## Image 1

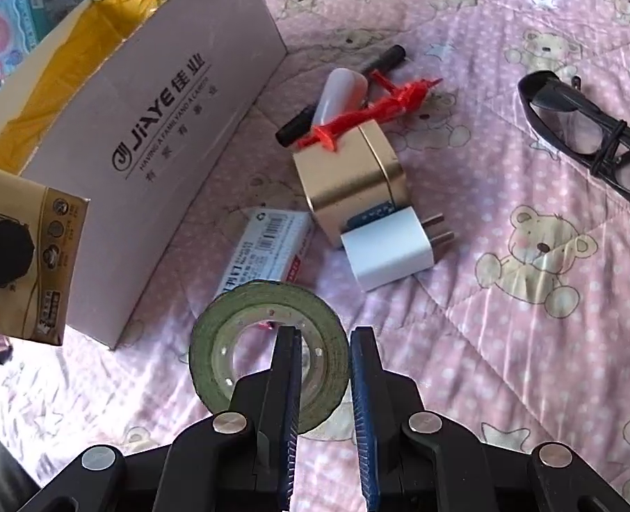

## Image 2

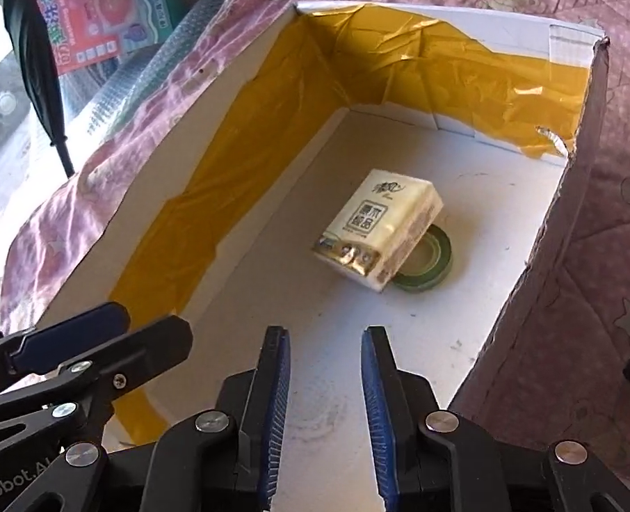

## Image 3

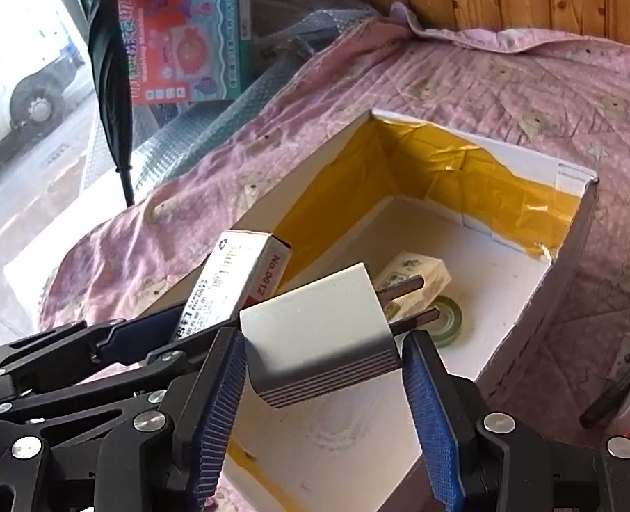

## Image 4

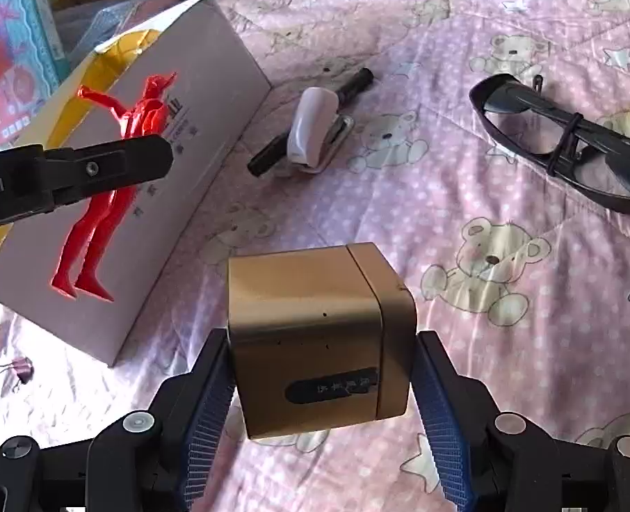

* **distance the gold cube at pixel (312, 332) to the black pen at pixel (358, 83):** 279 mm
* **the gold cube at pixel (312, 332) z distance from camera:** 110 mm
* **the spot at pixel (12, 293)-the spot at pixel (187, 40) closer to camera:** the spot at pixel (12, 293)
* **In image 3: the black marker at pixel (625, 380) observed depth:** 250 mm
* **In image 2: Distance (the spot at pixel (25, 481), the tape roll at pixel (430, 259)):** 248 mm
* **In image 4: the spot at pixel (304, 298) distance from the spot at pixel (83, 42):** 930 mm
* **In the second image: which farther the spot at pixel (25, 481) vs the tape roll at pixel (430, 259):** the tape roll at pixel (430, 259)
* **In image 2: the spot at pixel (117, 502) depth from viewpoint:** 66 mm
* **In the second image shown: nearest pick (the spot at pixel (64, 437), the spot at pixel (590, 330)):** the spot at pixel (64, 437)
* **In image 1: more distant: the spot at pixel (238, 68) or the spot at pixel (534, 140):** the spot at pixel (238, 68)
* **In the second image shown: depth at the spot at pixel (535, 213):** 262 mm
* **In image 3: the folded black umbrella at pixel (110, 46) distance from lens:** 634 mm
